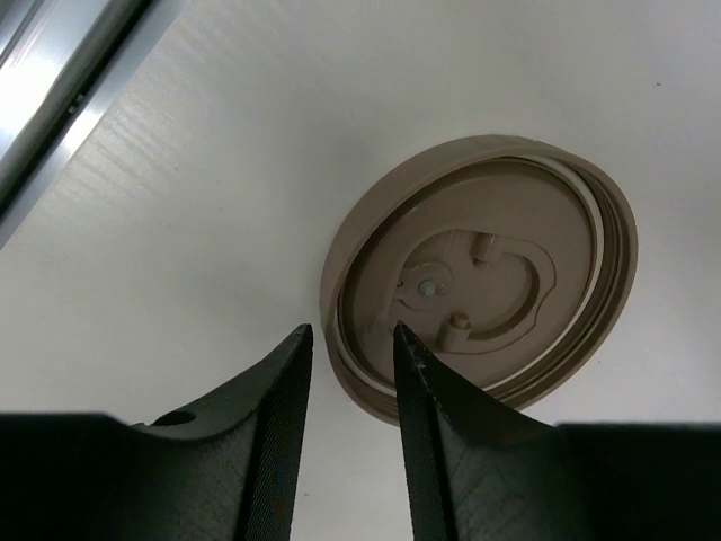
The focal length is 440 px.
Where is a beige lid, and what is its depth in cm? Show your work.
Pixel: (493, 245)
Endpoints: (321, 290), (634, 257)
Apparent span = √((634 - 321)² + (290 - 257)²) = 315 px
Real span ≈ 11.7 cm
Depth = focal length · real span / apparent span = 440 · 11.7 / 315 = 16.3 cm
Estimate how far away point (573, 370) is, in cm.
18.2
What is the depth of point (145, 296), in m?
0.141
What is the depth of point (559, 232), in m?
0.157
